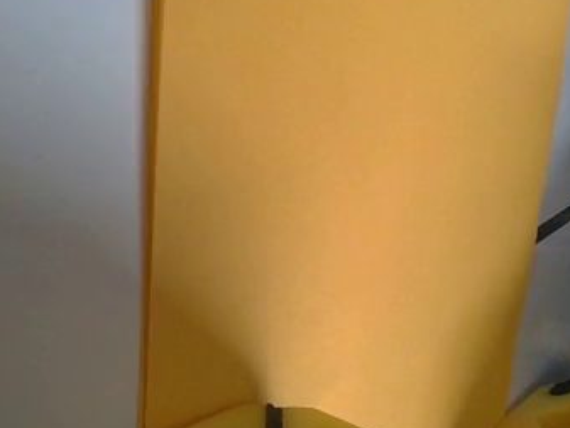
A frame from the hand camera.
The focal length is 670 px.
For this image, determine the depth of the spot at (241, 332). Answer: 3.6 inches
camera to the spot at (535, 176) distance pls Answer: 5.7 inches
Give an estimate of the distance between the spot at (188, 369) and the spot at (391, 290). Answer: 1.7 inches
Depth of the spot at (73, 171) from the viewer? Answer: 2.7 inches
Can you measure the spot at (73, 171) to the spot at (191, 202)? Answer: 0.6 inches
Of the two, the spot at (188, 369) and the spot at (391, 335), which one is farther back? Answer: The spot at (391, 335)
